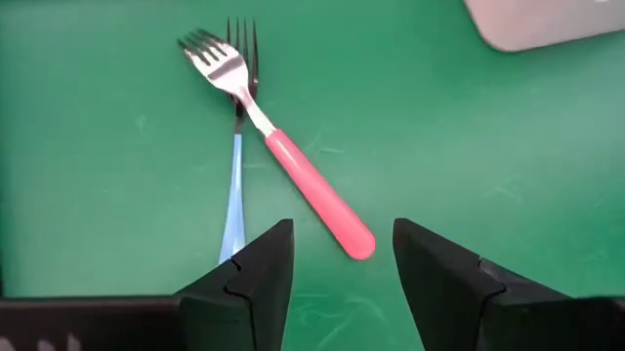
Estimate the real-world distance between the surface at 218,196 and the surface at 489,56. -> 24.0 centimeters.
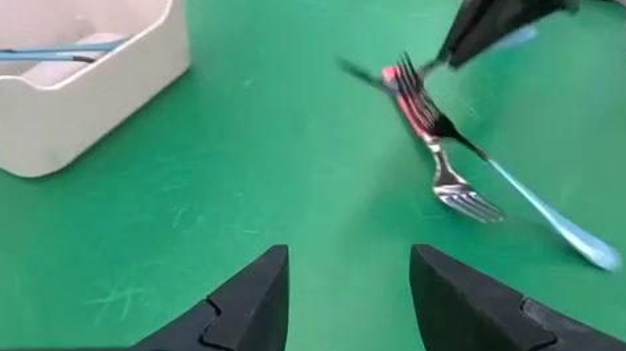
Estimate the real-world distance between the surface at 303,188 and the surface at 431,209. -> 8.5 centimeters.
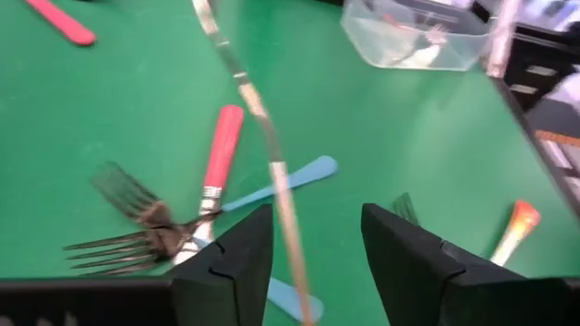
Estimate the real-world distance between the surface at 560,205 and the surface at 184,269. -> 38.3 centimeters.
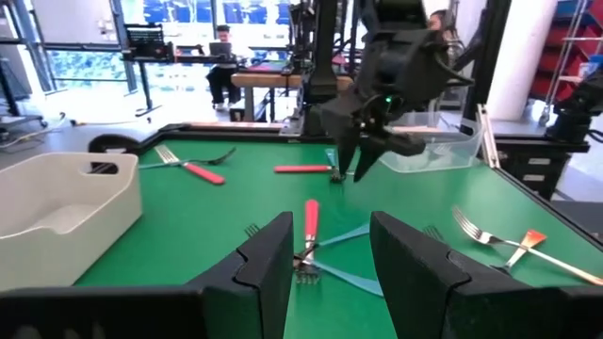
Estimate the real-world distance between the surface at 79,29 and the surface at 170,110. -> 162.3 centimeters.
